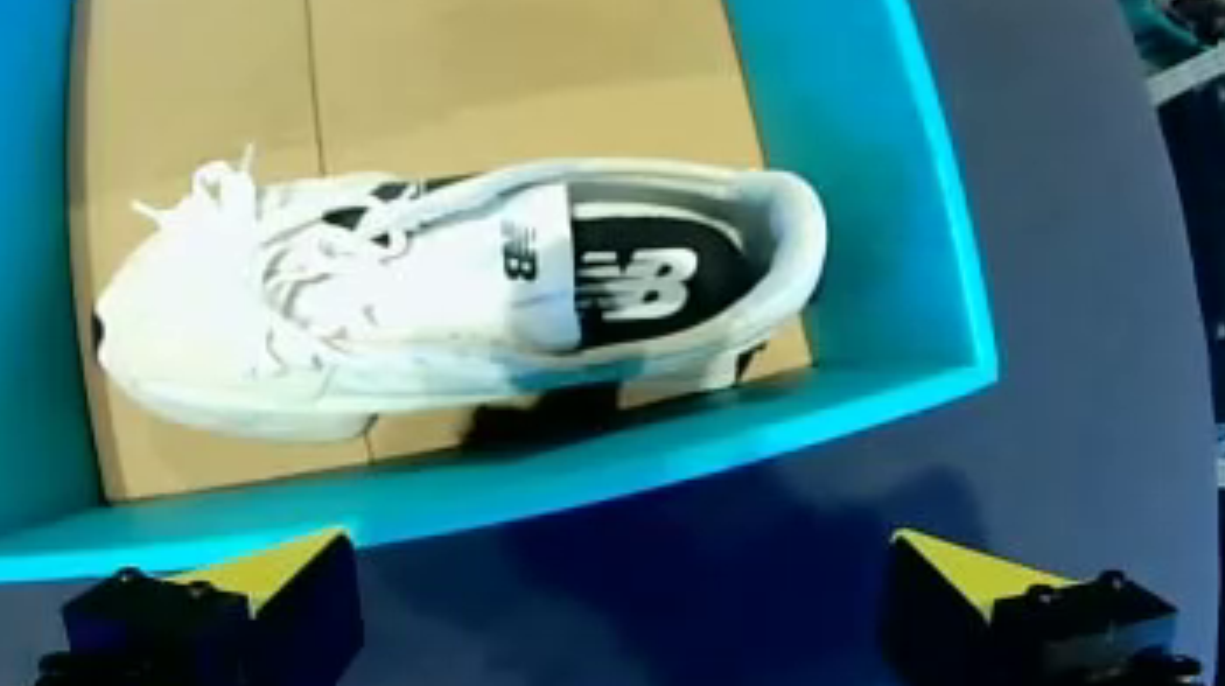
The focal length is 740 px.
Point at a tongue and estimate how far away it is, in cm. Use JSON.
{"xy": [484, 274], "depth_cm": 22.7}
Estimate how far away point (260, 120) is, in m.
0.319
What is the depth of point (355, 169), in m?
0.325
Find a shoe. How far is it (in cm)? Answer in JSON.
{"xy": [299, 309], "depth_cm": 23.3}
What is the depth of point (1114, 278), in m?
0.392
